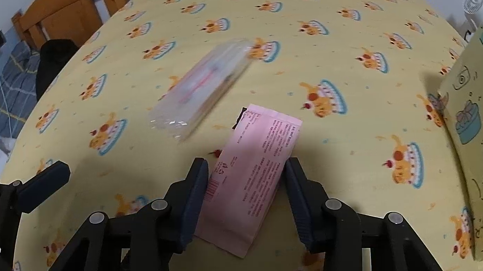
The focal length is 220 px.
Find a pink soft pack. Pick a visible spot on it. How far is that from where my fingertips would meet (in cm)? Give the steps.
Where the fingertips would meet: pixel (247, 169), depth ≈ 12.9 cm
Pink soft pack: pixel (258, 160), depth ≈ 12.0 cm
Forward = object depth - fingertip depth = 12.0 - 12.9 = -0.9 cm
Right of the fingertips ≈ 0.6 cm
Down from the fingertips ≈ -0.8 cm
Straight-line distance = √(forward² + right² + down²) = √((-0.9)² + 0.6² + (-0.8)²) = 1.3 cm
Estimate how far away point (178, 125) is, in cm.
13.2
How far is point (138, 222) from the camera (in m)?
0.06
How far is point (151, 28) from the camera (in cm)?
26.5
